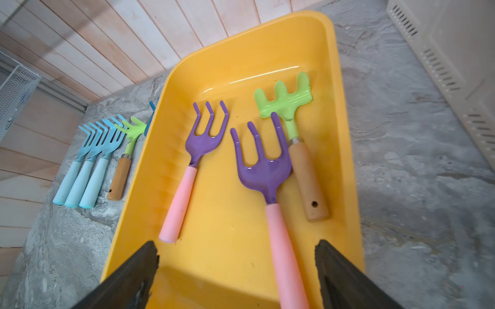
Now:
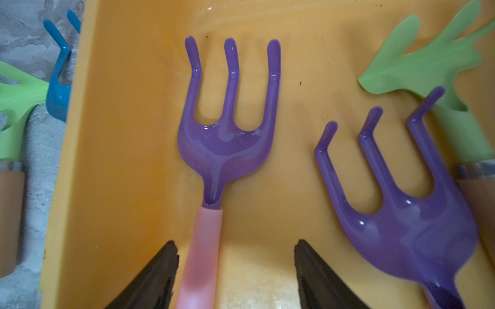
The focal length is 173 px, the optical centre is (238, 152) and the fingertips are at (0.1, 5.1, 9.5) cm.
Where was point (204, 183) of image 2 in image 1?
[191, 157]
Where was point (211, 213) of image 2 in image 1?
[189, 168]
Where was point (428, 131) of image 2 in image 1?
[283, 131]
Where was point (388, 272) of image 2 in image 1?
[250, 188]
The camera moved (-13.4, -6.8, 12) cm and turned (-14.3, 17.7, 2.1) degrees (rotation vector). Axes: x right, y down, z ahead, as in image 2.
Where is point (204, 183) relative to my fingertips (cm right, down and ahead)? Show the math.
Match in image 1: (191, 157)
Lens distortion: small
With the camera's turn undone = (191, 157) rotated by (14.3, -17.7, -2.1) degrees = (123, 113)
Disparity in x = 123 - 204 = -81 px
Pixels from centre = 123 - 238 = -115 px
Depth = (focal length * move right - pixels from centre * move ahead) / disparity = (173 * (-13.4) - (-115) * 12) / (-81) = (-2318.2 - (-1380)) / (-81) = -938.2 / (-81) = 11.6 cm
Right of the camera ≈ -2.3 cm
Down from the camera ≈ 1.9 cm
From the fingertips = (right, down, depth) - fingertips = (-2.3, 1.9, 11.6) - (0.1, 5.1, 9.5) = (-2.4, -3.2, 2.1) cm
Would closing now pinch that exact spot? no
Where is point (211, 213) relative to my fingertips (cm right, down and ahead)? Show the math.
Match in image 1: (189, 168)
Lens distortion: small
With the camera's turn undone = (189, 168) rotated by (14.3, -17.7, -2.1) degrees = (122, 126)
Disparity in x = 122 - 211 = -89 px
Pixels from centre = 122 - 238 = -116 px
Depth = (focal length * move right - pixels from centre * move ahead) / disparity = (173 * (-13.4) - (-116) * 12) / (-89) = (-2318.2 - (-1392)) / (-89) = -926.2 / (-89) = 10.4 cm
Right of the camera ≈ -1.7 cm
Down from the camera ≈ 3.4 cm
From the fingertips = (right, down, depth) - fingertips = (-1.7, 3.4, 10.4) - (0.1, 5.1, 9.5) = (-1.8, -1.7, 0.9) cm
Would closing now pinch that exact spot? no
